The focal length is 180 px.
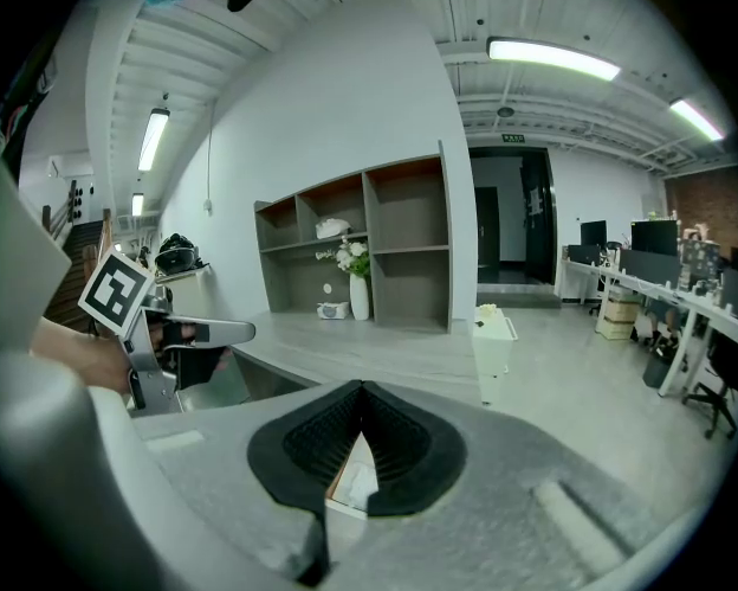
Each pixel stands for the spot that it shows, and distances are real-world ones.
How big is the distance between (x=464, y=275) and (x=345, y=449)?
0.636 meters

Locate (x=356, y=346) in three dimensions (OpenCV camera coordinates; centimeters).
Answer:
(-3.7, 15.2, 52.1)

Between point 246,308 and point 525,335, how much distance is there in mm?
2658

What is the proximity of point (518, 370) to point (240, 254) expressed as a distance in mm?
2232

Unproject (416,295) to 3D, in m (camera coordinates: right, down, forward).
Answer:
(0.182, 0.000, 0.670)

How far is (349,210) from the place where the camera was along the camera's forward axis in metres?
0.682

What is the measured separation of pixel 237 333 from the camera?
0.173m

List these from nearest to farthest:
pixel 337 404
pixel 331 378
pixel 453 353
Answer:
pixel 337 404 < pixel 331 378 < pixel 453 353

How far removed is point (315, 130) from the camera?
0.642 meters

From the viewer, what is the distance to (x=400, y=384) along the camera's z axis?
0.351 m

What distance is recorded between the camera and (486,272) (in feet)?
10.931

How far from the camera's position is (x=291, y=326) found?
2.312 feet

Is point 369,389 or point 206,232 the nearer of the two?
point 369,389

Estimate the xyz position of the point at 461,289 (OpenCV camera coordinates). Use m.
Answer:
(0.335, -0.021, 0.608)

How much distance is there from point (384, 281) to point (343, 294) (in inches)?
8.81

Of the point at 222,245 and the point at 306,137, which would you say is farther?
the point at 222,245

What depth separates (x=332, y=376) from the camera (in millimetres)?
392

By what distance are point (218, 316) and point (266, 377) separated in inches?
49.52

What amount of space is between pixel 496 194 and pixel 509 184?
0.335 metres

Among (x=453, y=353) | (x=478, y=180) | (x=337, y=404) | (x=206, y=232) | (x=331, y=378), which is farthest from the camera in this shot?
(x=478, y=180)

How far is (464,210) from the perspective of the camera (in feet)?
1.759

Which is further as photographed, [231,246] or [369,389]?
[231,246]

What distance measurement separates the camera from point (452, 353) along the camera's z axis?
0.435 m
